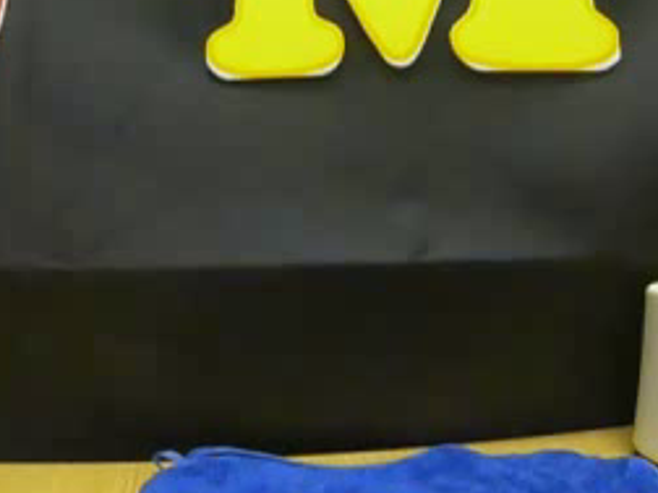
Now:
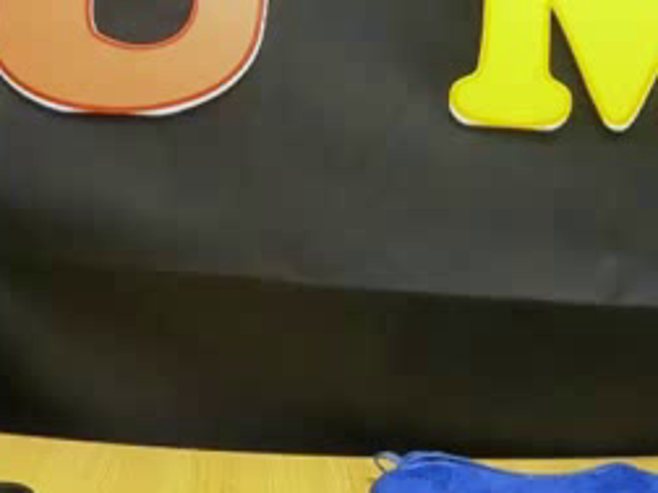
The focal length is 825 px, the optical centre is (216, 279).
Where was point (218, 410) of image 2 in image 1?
out of view
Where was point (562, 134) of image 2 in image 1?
[339, 77]
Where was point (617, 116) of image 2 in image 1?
[399, 50]
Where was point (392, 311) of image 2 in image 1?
[162, 292]
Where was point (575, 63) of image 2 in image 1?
out of view
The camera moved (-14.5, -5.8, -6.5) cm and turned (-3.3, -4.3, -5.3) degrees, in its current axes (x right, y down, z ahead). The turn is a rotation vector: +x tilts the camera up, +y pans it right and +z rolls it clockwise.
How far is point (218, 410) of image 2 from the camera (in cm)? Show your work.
In image 1: out of view, so can't triangulate
Estimated depth ≈ 74.4 cm
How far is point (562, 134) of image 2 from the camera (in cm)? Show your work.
In image 1: (339, 77)
Lens distortion: too large to triangulate
Estimated depth ≈ 66.7 cm
